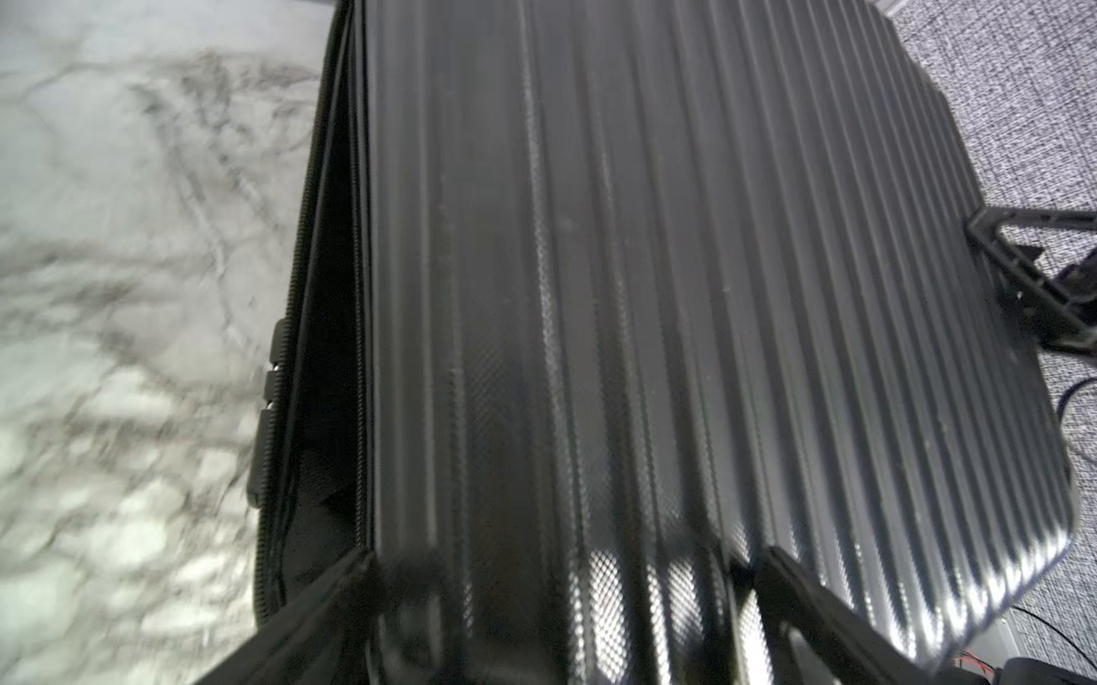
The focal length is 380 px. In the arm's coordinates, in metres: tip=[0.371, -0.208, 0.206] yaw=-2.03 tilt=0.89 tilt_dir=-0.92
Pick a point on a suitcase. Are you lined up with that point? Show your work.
Suitcase: at (653, 297)
Spot straight below the gripper: (559, 565)
Error right in the picture: about 0.015 m
Error up in the picture: about 0.061 m
Picture right, in the arm's axes = (cos(yaw), sin(yaw)) = (cos(-2.03), sin(-2.03)) = (-0.443, -0.896)
Picture up, in the arm's axes = (-sin(yaw), cos(yaw)) = (0.896, -0.443)
Move = error right * picture right + error up * picture up = 0.015 * (-0.443, -0.896) + 0.061 * (0.896, -0.443) = (0.048, -0.040) m
New position = tip + move = (0.371, -0.208) + (0.048, -0.040) = (0.419, -0.248) m
Distance to move = sqrt(0.048^2 + (-0.040)^2) = 0.062 m
Lined up (within 0.02 m)? 0.062 >= 0.02, so no
